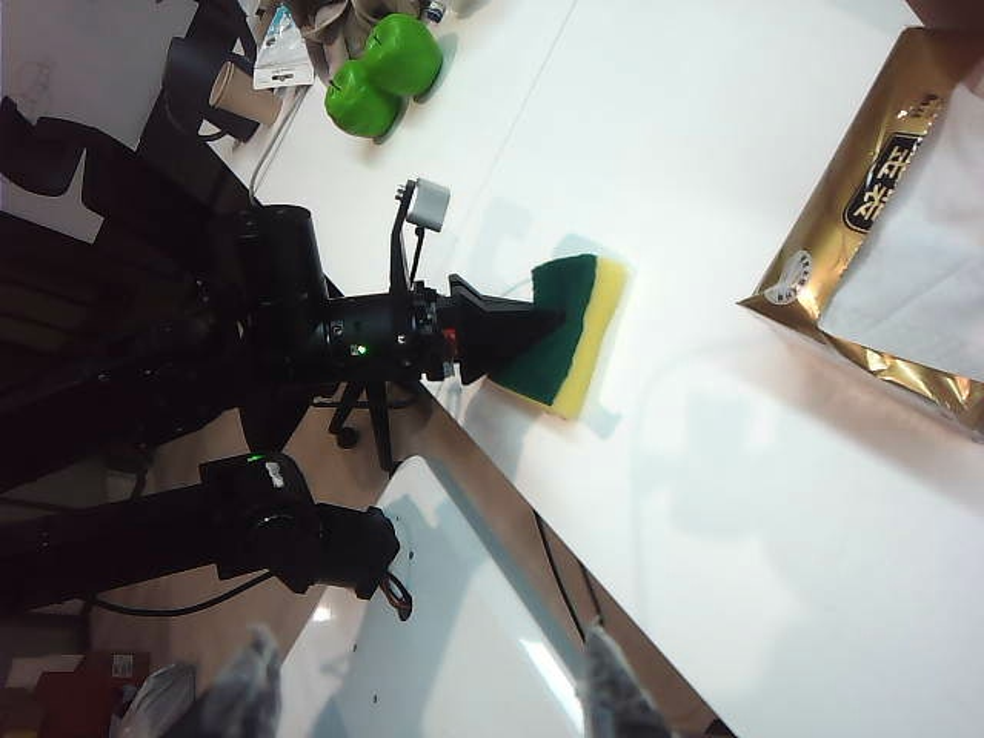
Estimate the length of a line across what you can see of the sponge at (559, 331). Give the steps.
Real size ≈ 10.5 cm
Edge pixels: (532, 400), (590, 256)
Size in pixels = √((590 − 532)² + (400 − 256)²) = 155 px
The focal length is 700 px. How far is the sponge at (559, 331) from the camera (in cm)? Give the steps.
Depth = focal length × real size ÷ size in pixels = 700 × 10.5 ÷ 155 = 47.4 cm
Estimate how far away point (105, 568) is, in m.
0.434
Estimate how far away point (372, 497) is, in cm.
221.7
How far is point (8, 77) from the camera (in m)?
2.615
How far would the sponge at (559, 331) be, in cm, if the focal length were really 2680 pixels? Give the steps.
Depth = focal length × real size ÷ size in pixels = 2680 × 10.5 ÷ 155 = 181.5 cm
